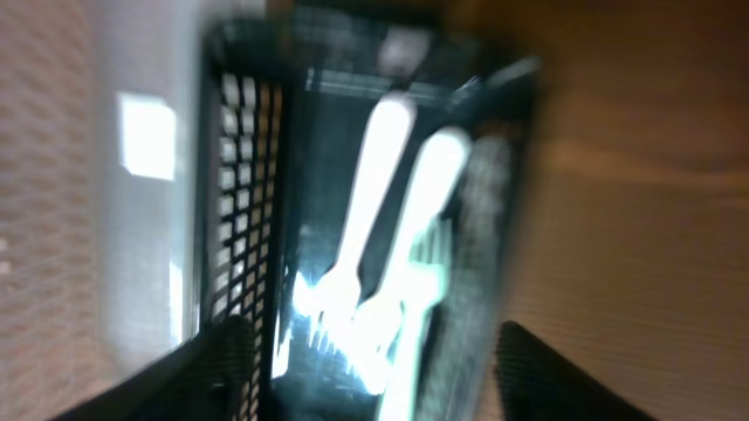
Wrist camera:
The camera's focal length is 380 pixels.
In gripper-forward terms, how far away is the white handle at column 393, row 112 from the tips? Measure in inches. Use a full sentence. Along the gripper's pointing direction, the white handle at column 393, row 112 lies ahead of the fingertips by 5.8in.
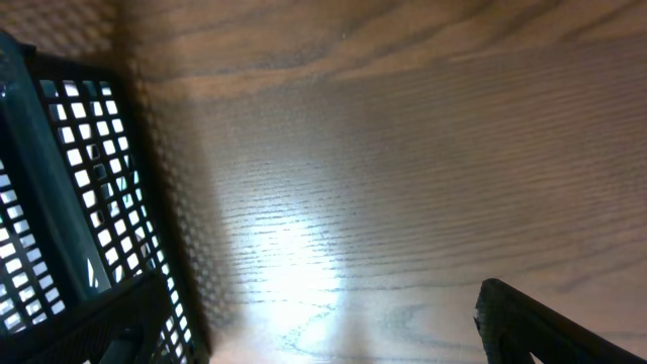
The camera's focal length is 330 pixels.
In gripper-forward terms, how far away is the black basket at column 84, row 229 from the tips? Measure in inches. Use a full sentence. Along the gripper's pointing direction, the black basket at column 84, row 229 lies ahead of the fingertips by 2.9in.
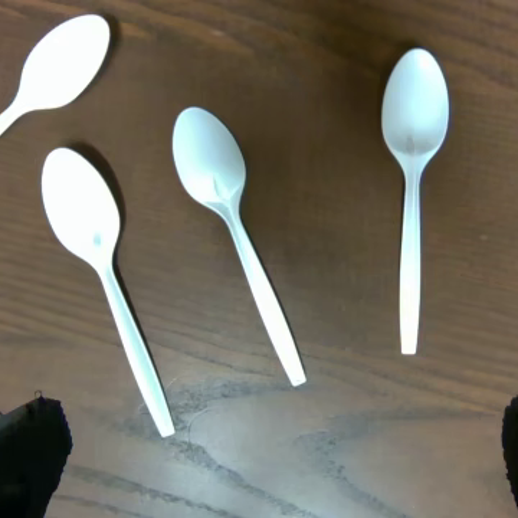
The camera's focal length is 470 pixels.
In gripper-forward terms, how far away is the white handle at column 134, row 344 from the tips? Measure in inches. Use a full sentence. Along the gripper's pointing direction, the white handle at column 134, row 344 lies ahead of the fingertips by 5.7in.
